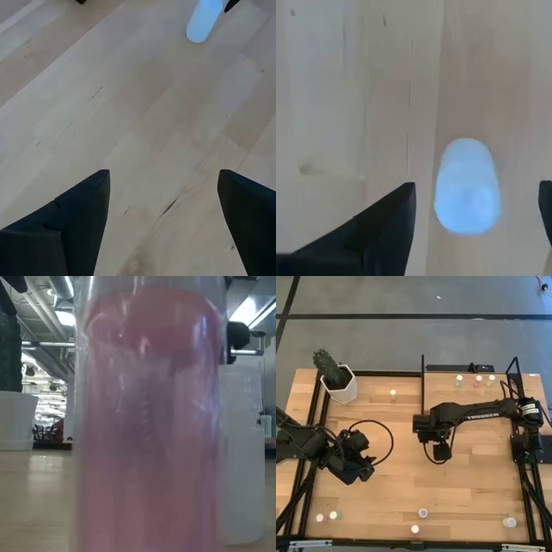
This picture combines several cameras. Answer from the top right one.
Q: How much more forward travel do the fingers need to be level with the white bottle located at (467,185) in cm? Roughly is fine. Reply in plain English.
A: Something like 2 centimeters.
